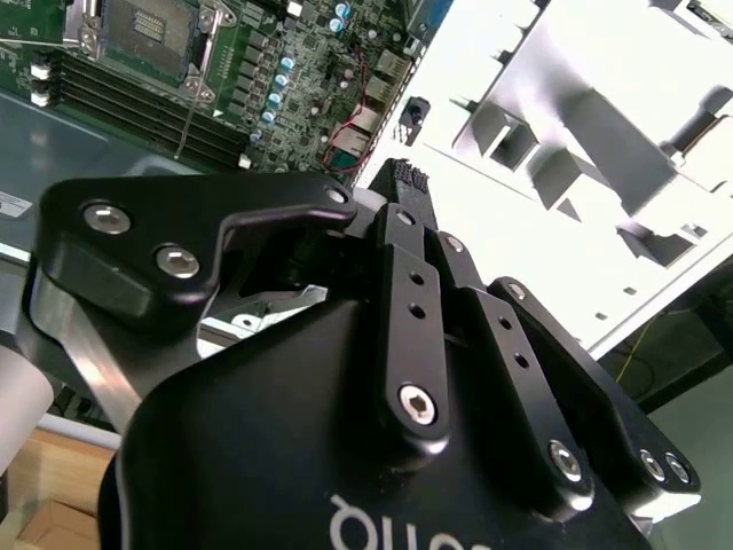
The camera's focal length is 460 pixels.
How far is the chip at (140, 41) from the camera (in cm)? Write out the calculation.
Real size ≈ 6.3 cm
Edges: (102, 41), (192, 41)
Size in pixels = 192 − 102 = 90 px
Depth = focal length × real size / size in pixels = 460 × 6.3 / 90 = 32.2 cm
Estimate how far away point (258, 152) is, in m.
0.347
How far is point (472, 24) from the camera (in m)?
0.156
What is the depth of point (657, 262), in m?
0.372
